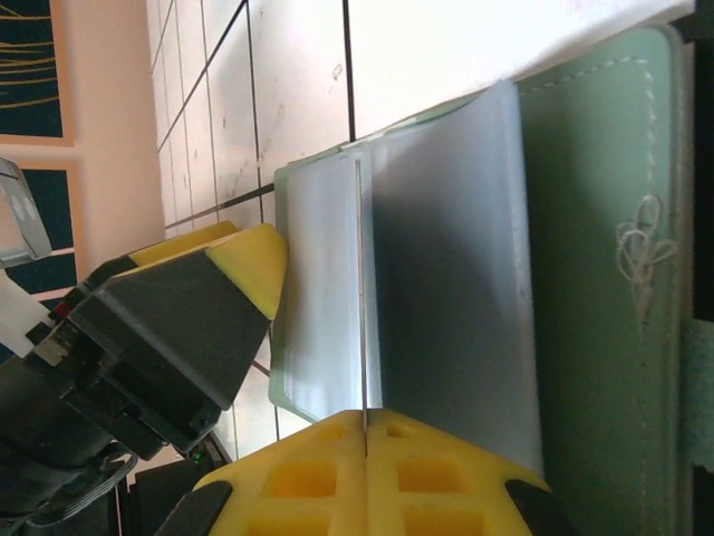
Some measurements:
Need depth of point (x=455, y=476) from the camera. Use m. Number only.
0.069
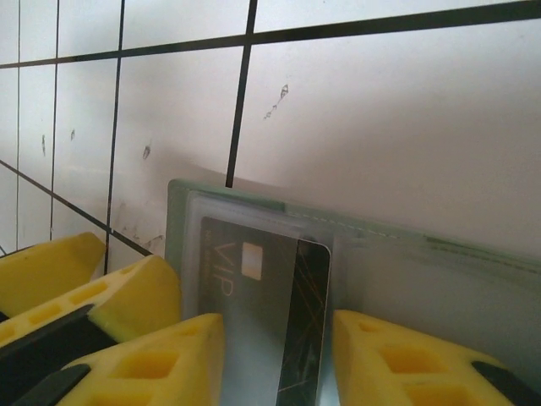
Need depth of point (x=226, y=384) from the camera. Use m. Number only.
0.126
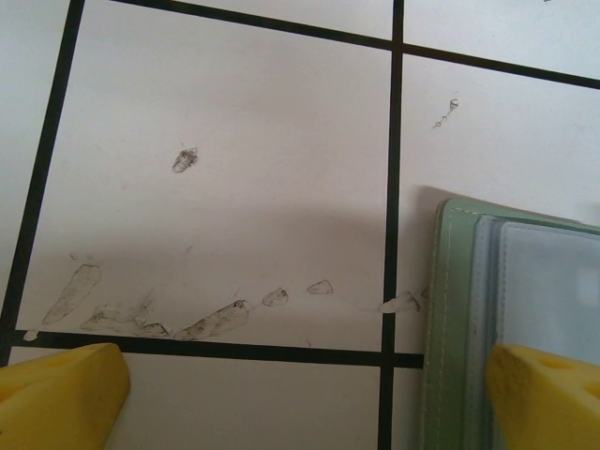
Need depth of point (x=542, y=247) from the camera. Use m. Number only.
0.109
